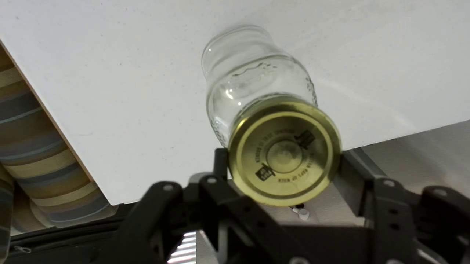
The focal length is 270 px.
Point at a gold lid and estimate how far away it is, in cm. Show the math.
Pixel: (284, 144)
Edge pixels: (232, 134), (336, 169)
Span in pixels = sqrt((336 - 232)^2 + (169 - 134)^2) = 110 px
Actual span: about 6.3 cm
Depth = focal length * actual span / span in pixels = 270 * 6.3 / 110 = 15.5 cm
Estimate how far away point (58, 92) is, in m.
0.309
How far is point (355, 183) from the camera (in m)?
0.139
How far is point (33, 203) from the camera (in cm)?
46.7
